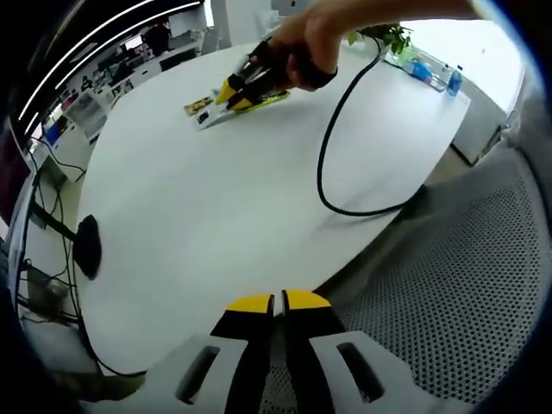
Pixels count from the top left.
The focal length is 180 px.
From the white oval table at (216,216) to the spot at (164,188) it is 0.095 m.
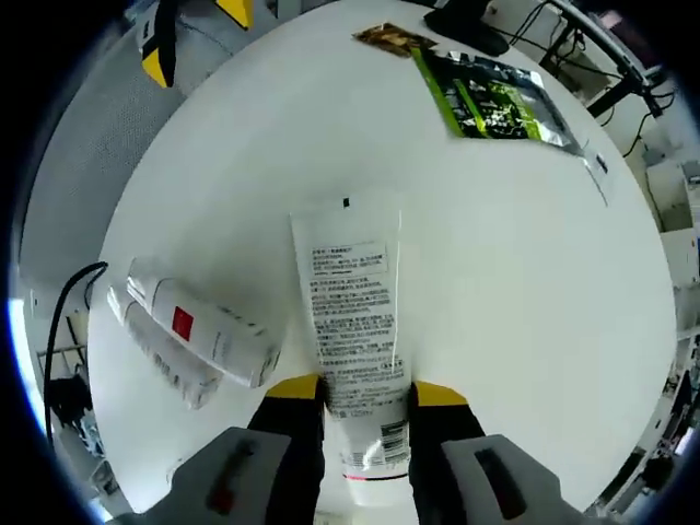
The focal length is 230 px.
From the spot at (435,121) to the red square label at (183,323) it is 0.195 m.
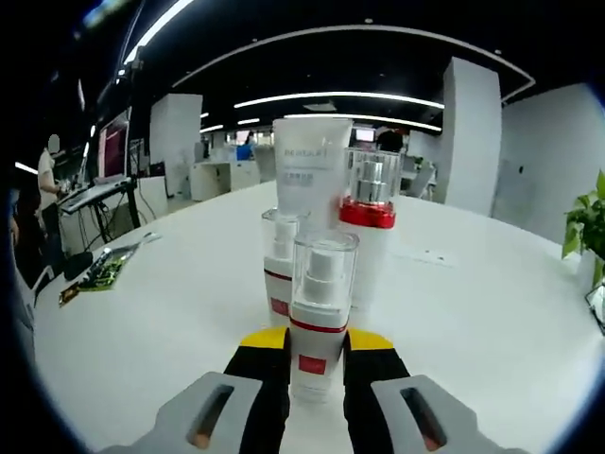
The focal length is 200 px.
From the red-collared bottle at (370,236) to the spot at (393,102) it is 5.251 m.
